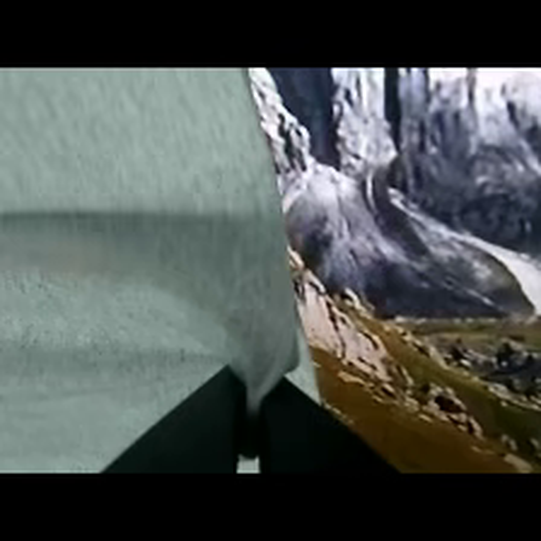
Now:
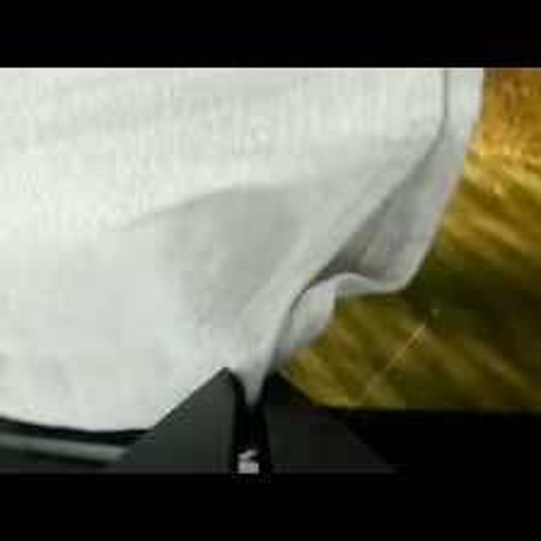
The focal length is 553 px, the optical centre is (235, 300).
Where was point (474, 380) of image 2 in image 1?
out of view
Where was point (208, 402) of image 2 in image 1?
on the gripper
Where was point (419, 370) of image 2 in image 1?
out of view
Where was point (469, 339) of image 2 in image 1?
out of view
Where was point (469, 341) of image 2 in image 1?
out of view
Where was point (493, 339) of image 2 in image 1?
out of view
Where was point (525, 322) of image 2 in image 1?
out of view
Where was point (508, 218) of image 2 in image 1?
out of view
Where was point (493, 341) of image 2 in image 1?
out of view
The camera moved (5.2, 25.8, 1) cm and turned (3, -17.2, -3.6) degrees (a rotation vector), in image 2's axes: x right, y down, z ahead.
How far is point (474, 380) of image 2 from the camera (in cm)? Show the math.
Match in image 1: out of view, so can't triangulate
Depth by eye: about 25.7 cm
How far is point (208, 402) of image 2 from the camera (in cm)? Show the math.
Match in image 1: it moves with the camera, so can't triangulate
Depth by eye: about 13.0 cm
